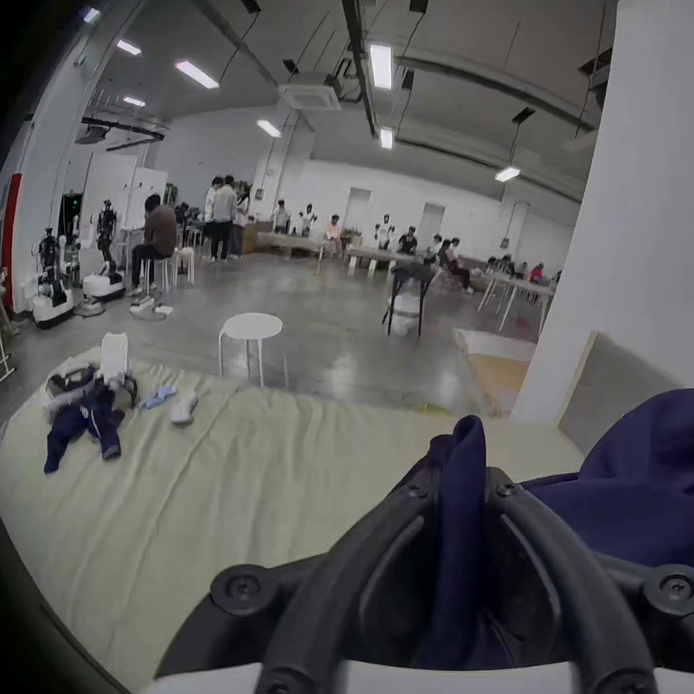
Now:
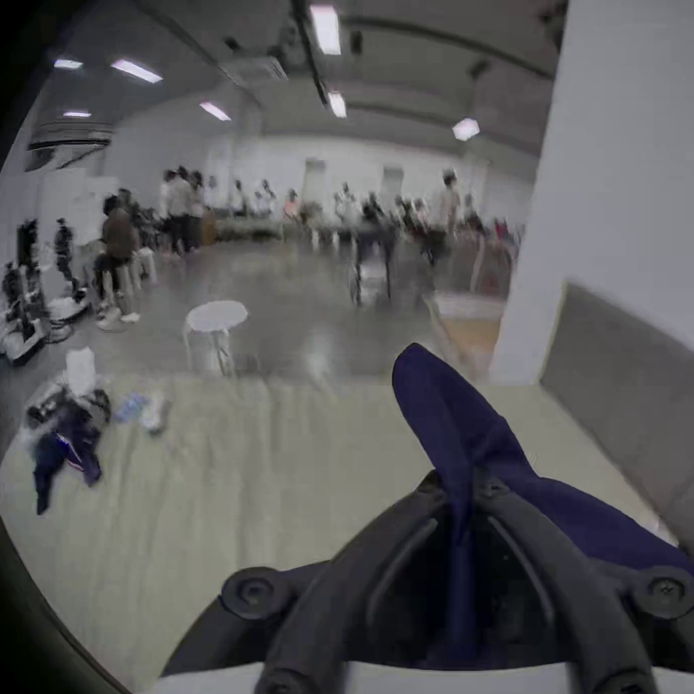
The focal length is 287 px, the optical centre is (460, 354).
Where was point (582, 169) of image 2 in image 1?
[616, 220]
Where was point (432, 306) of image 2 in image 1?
[461, 342]
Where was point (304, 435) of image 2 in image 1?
[329, 450]
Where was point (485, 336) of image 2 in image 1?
[512, 376]
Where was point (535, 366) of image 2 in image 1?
[558, 411]
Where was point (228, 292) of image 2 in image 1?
[264, 303]
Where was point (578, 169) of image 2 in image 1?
[612, 220]
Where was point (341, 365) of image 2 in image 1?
[368, 389]
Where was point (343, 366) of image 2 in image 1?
[371, 391]
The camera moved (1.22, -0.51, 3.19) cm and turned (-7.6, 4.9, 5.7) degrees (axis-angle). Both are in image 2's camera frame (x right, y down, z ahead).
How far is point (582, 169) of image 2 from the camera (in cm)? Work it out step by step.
Same point in image 1: (616, 220)
Lens distortion: too large to triangulate
Depth: about 90.6 cm
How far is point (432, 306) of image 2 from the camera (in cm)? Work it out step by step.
Same point in image 1: (461, 342)
Lens distortion: small
Corrected for the turn = (461, 342) rotated by (7.6, -4.9, -5.7) degrees = (433, 305)
Disparity in x = 433 - 432 = 1 px, too small to triangulate
Depth: about 317.5 cm
